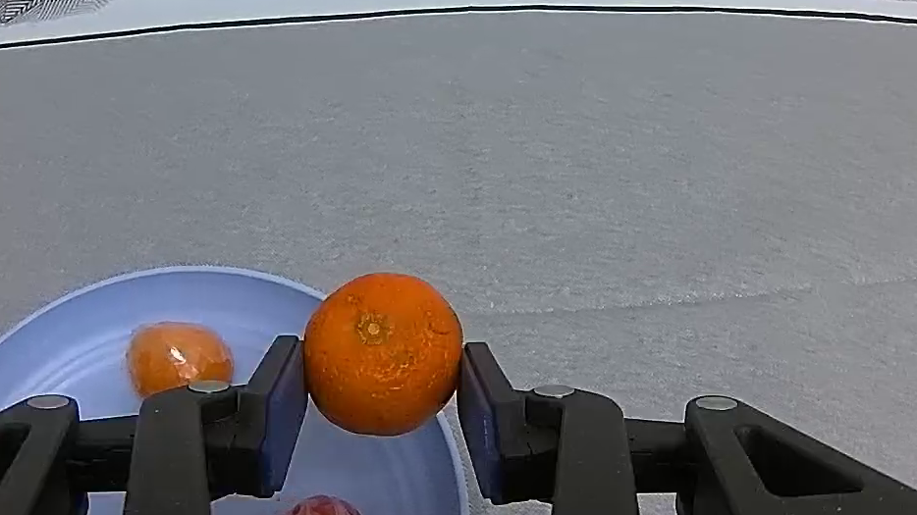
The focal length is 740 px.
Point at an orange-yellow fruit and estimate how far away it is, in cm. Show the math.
Location: (381, 344)
Endpoints: (369, 434), (392, 274)
Apparent size = sqrt((392 - 369)^2 + (434 - 274)^2) = 162 px
Actual size ≈ 3.3 cm
Distance from the camera = focal length * actual size / apparent size = 740 * 3.3 / 162 = 15.1 cm
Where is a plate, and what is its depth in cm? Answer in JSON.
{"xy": [403, 482], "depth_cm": 22.8}
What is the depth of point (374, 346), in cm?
13.7
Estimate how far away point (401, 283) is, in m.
0.149
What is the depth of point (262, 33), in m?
0.429
